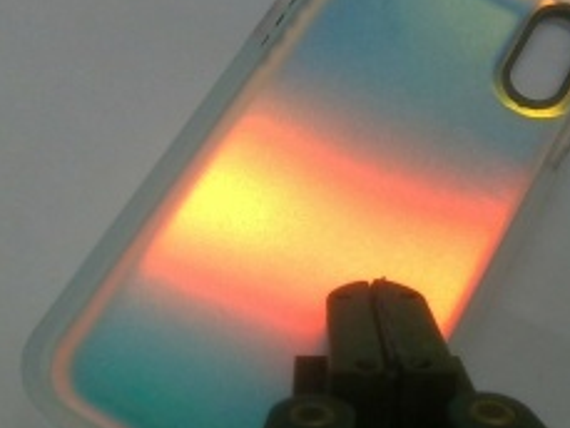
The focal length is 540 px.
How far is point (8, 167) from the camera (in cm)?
12.6
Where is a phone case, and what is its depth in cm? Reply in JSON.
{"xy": [354, 162], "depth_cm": 12.4}
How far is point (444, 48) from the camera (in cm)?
13.1
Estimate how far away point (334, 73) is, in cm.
12.9
